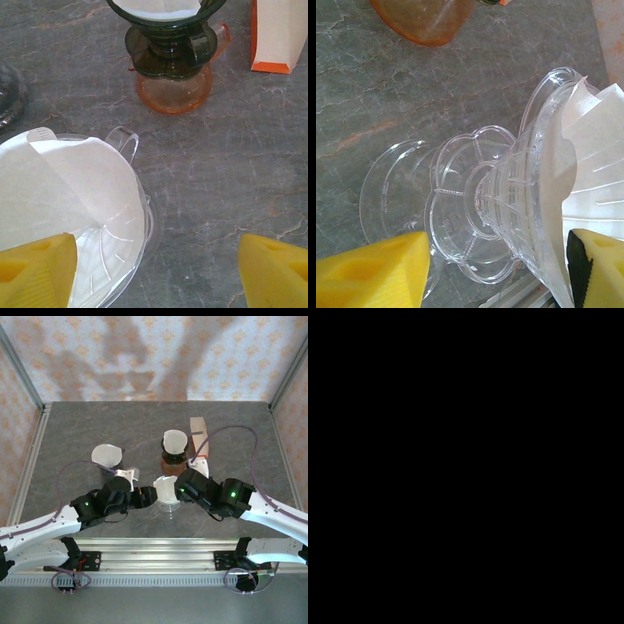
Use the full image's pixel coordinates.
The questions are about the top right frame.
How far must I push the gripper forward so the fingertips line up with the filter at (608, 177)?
6.6cm

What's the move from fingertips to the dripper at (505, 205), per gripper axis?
right by 0.3cm, up by 0.1cm, forward by 2.0cm

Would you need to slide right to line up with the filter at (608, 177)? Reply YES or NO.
YES

